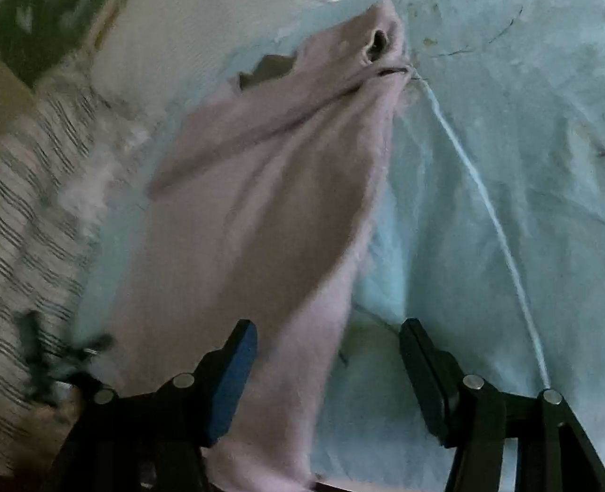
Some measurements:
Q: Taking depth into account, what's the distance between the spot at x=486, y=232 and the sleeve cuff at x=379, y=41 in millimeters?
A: About 279mm, straight-line.
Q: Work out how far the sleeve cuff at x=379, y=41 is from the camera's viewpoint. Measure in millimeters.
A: Maybe 266mm.
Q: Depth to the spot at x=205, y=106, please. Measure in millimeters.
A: The camera is 526mm from the spot at x=205, y=106.
